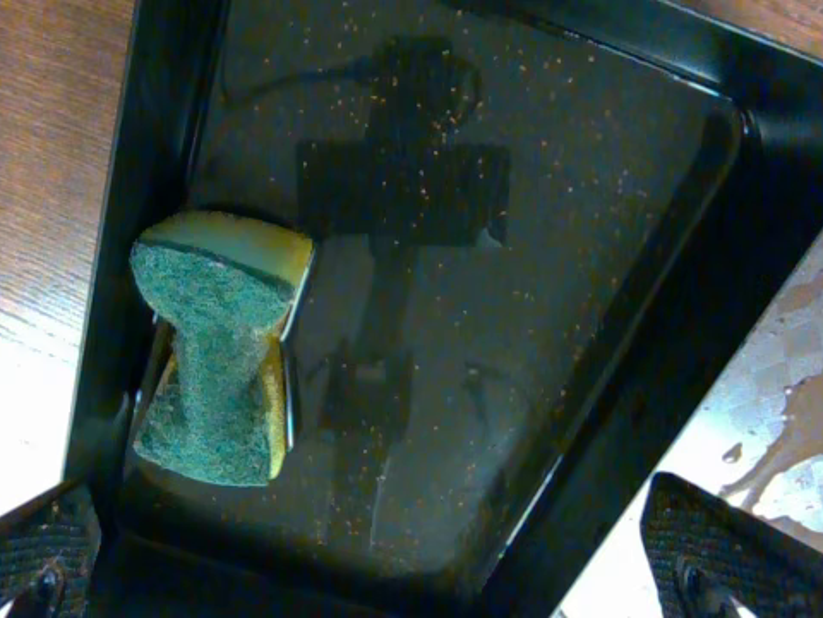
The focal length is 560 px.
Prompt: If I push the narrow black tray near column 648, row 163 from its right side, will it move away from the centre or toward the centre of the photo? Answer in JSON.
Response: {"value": "toward the centre"}

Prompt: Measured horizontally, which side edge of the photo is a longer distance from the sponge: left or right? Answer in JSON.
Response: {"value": "right"}

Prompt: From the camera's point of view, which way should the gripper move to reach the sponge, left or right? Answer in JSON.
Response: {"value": "left"}

